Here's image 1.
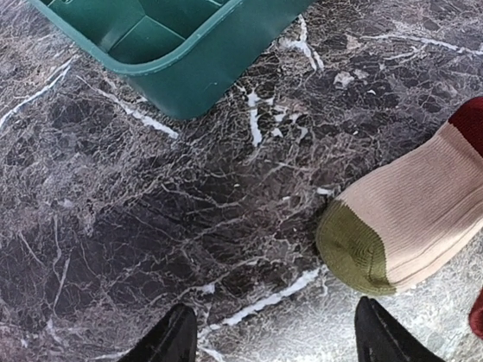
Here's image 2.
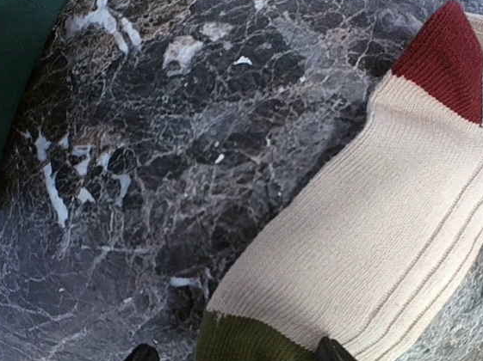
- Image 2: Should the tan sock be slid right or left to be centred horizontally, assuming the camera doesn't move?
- left
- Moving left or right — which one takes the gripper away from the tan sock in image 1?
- left
